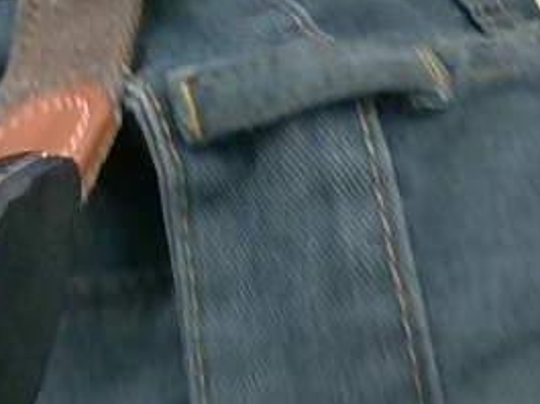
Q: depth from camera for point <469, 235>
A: The depth is 0.147 metres.
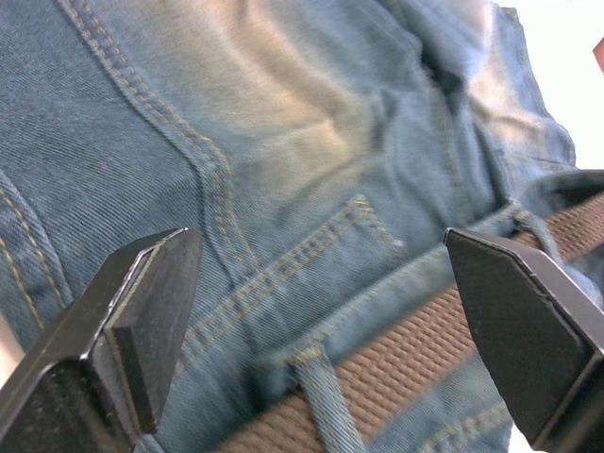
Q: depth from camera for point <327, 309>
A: The depth is 0.166 metres.
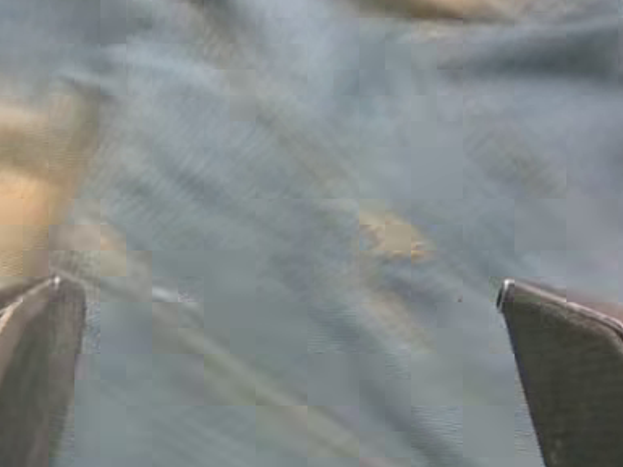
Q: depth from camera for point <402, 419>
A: The depth is 0.223 metres.
